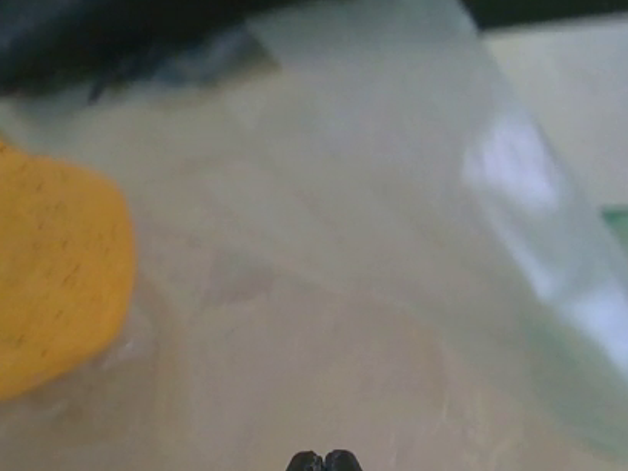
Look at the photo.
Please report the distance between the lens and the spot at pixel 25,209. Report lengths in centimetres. about 13.8 cm
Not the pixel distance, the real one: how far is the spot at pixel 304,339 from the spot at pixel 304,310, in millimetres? about 11 mm
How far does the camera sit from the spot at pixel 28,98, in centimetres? about 6.1 cm
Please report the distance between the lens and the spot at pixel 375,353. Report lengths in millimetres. about 202 mm
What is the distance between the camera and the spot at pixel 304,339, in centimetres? about 20.1 cm
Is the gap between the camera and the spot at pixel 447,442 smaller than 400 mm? yes
